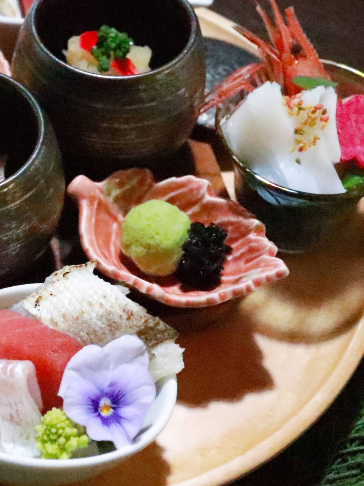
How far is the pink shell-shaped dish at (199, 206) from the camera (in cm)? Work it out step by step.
Edge pixels: (80, 237), (287, 267)
Physical span ≈ 8.9 cm
Span in the image = √((287 - 80)² + (267 - 237)²) = 209 px
Focal length ≈ 1090 px
Distance from the camera = focal length × physical span / span in the image = 1090 × 8.9 / 209 = 46.4 cm
